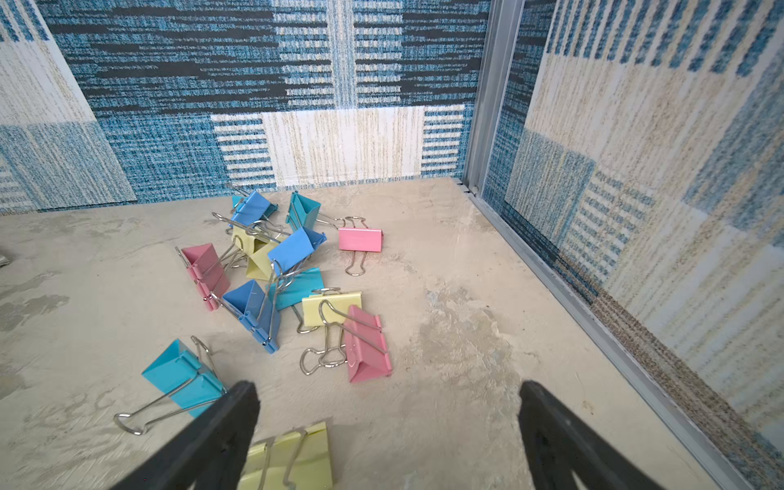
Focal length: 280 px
distance left right from fingers to the pink clip at (368, 361)? (Unit: millimeters)
Answer:
15mm to the left
Determine whether the yellow clip at (341, 300) is within 90mm of the end-effector fingertips.
Answer:
no
Check the distance from my fingertips to the blue clip at (246, 301). (Unit: millimeters)
Answer:
169mm
The pink clip at (368, 361) is how far from the camera? (Unit: millimeters)
Answer:
205mm
